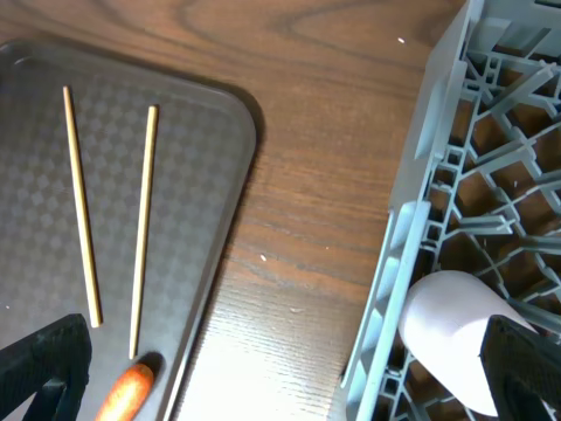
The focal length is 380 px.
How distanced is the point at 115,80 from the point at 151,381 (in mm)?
295

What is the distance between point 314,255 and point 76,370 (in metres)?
0.281

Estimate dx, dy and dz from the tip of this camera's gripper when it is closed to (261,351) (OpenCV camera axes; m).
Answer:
(-0.020, 0.095, 0.255)

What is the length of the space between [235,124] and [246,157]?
0.034 m

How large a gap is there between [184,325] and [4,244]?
20.7cm

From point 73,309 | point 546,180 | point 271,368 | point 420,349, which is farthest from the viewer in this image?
point 73,309

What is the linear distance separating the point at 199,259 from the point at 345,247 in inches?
5.39

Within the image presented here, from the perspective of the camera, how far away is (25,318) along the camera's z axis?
1.254 feet

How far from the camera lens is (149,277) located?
1.202 feet

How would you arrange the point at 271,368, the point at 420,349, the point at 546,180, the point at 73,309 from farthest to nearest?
the point at 73,309 → the point at 271,368 → the point at 546,180 → the point at 420,349

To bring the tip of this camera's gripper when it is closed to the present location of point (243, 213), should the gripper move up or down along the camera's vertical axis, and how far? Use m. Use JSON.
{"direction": "up", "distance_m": 0.032}

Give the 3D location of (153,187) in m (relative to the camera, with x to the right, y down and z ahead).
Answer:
(-0.123, -0.022, 0.372)

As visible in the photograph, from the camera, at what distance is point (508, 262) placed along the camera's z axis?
0.316 m

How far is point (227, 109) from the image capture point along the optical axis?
1.198 ft

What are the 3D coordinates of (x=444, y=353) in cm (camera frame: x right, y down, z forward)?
(9.6, 8.4, 21.9)

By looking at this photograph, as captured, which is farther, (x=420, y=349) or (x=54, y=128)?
(x=54, y=128)

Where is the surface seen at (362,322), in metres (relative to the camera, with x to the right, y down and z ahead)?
(0.071, 0.095, 0.322)

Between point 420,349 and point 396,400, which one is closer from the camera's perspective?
point 420,349

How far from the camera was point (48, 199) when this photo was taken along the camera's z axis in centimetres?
38.7

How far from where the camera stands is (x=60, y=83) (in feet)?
1.290

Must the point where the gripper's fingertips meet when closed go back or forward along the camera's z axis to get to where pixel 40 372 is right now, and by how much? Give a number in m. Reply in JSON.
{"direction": "back", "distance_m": 0.028}

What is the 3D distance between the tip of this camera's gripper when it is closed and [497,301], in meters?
0.199

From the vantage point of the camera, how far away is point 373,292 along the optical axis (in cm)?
30.7

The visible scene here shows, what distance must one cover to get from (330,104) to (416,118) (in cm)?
8.0

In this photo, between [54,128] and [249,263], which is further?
[54,128]

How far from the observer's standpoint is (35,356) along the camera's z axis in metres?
0.072

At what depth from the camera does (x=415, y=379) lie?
0.326 meters
